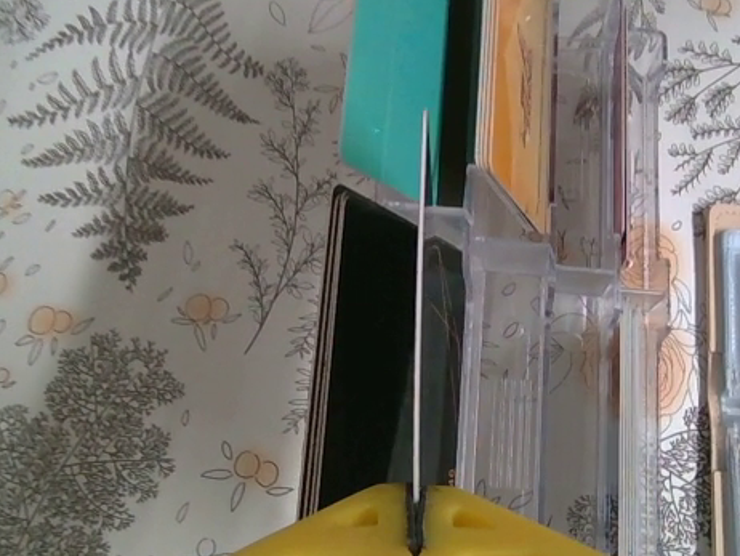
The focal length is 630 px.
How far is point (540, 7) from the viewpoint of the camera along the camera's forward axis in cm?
19.2

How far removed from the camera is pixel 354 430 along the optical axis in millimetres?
125

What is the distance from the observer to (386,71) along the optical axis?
146mm

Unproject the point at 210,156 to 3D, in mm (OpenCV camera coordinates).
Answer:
(-64, -49, 255)

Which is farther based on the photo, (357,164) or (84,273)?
(84,273)

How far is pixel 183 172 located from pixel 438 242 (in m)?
0.14

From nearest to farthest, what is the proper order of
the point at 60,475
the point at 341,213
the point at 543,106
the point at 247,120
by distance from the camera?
the point at 341,213 → the point at 543,106 → the point at 60,475 → the point at 247,120

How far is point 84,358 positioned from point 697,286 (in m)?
0.23

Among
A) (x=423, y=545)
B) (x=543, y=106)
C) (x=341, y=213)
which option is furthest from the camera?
(x=543, y=106)

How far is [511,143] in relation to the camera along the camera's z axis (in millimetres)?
163

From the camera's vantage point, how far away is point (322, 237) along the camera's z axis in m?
0.24

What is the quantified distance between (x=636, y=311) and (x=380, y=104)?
0.14 metres

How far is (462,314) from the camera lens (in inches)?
6.05

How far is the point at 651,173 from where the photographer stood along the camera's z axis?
0.800ft

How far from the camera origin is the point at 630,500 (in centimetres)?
21.5

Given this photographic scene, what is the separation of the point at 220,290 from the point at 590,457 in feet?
0.49

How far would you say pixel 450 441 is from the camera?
145mm

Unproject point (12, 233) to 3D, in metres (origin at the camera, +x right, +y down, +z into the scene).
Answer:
(-0.141, -0.018, 0.252)

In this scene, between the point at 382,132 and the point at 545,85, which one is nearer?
the point at 382,132

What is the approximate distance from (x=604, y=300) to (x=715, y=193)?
65 millimetres

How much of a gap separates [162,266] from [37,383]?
0.06m

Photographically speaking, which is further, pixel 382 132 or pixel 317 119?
pixel 317 119

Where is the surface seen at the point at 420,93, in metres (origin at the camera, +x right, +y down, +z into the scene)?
(0.013, -0.046, 0.155)
